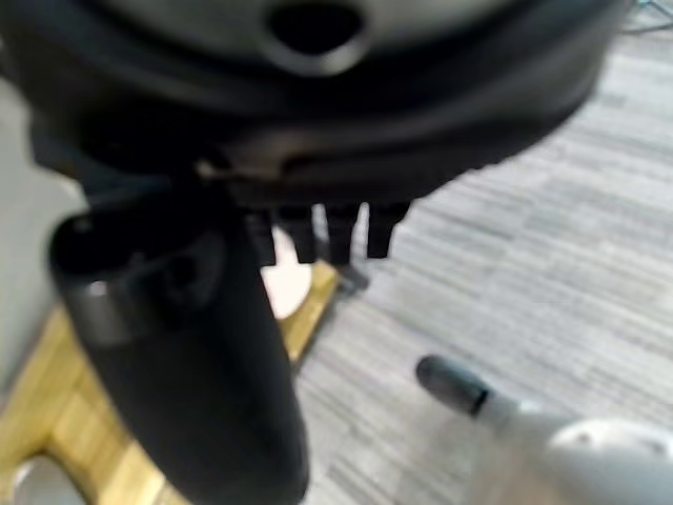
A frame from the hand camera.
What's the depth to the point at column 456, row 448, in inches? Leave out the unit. 20.5
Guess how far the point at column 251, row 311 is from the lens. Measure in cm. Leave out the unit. 6.8
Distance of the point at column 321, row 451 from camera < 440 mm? No
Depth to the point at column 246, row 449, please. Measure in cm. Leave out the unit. 7.5
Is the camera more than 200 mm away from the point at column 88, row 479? Yes
